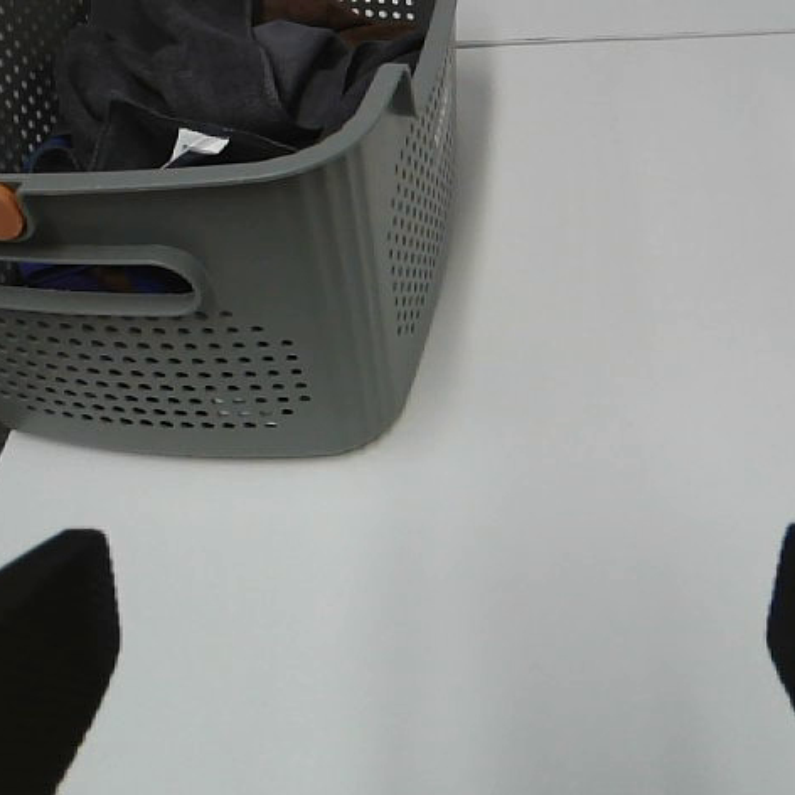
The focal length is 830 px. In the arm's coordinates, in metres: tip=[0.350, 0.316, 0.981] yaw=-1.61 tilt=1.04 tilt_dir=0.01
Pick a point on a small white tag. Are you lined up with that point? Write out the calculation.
Small white tag: pixel (201, 145)
Spot straight below the gripper: below the image
Error right in the image ≈ -0.128 m
Error up in the image ≈ 0.291 m
Image right, in the arm's axes = (cos(yaw), sin(yaw)) = (cos(-1.61), sin(-1.61)) = (-0.039, -0.999)
Image up, in the arm's axes = (-sin(yaw), cos(yaw)) = (0.999, -0.039)
Move = error right × image right + error up × image up = -0.128 × (-0.039, -0.999) + 0.291 × (0.999, -0.039) = (0.296, 0.117) m
Goal = tip + move = (0.350, 0.316) + (0.296, 0.117) = (0.646, 0.433) m
Length of the move = √(0.296² + 0.117²) = 0.318 m
Lined up (within 0.02 m)? 0.318 ≥ 0.02, so no
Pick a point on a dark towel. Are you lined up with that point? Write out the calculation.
Dark towel: pixel (228, 86)
Spot straight below the gripper: below the image
Error right in the image ≈ -0.121 m
Error up in the image ≈ 0.339 m
Image right, in the arm's axes = (cos(yaw), sin(yaw)) = (cos(-1.61), sin(-1.61)) = (-0.039, -0.999)
Image up, in the arm's axes = (-sin(yaw), cos(yaw)) = (0.999, -0.039)
Move = error right × image right + error up × image up = -0.121 × (-0.039, -0.999) + 0.339 × (0.999, -0.039) = (0.343, 0.108) m
Goal = tip + move = (0.350, 0.316) + (0.343, 0.108) = (0.693, 0.424) m
Length of the move = √(0.343² + 0.108²) = 0.360 m
Lined up (within 0.02 m)? 0.360 ≥ 0.02, so no
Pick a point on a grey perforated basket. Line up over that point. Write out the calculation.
Grey perforated basket: pixel (246, 319)
Spot straight below the gripper: below the image
Error right in the image ≈ -0.088 m
Error up in the image ≈ 0.177 m
Image right, in the arm's axes = (cos(yaw), sin(yaw)) = (cos(-1.61), sin(-1.61)) = (-0.039, -0.999)
Image up, in the arm's axes = (-sin(yaw), cos(yaw)) = (0.999, -0.039)
Move = error right × image right + error up × image up = -0.088 × (-0.039, -0.999) + 0.177 × (0.999, -0.039) = (0.180, 0.081) m
Goal = tip + move = (0.350, 0.316) + (0.180, 0.081) = (0.530, 0.397) m
Length of the move = √(0.180² + 0.081²) = 0.197 m
Lined up before moving (within 0.02 m)? 0.197 ≥ 0.02, so no
